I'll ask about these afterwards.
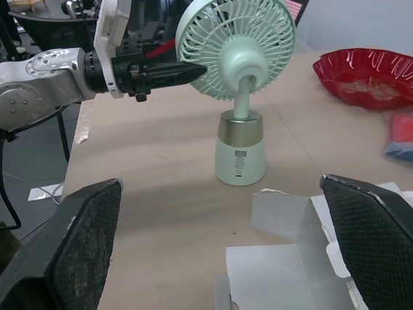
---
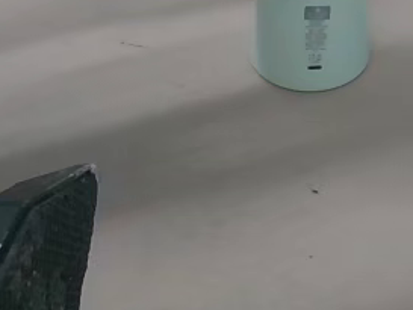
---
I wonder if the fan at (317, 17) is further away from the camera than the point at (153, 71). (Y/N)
N
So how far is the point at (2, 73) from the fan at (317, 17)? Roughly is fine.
22 cm
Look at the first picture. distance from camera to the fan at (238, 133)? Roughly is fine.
36 cm
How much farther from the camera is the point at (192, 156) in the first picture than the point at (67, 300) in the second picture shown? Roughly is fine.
37 cm
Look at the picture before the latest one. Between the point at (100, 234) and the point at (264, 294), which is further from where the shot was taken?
the point at (264, 294)
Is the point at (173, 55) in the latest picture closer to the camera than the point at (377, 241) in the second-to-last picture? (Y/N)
N
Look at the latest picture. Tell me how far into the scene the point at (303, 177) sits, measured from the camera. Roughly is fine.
32 cm
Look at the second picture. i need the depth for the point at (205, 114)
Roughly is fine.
37 cm
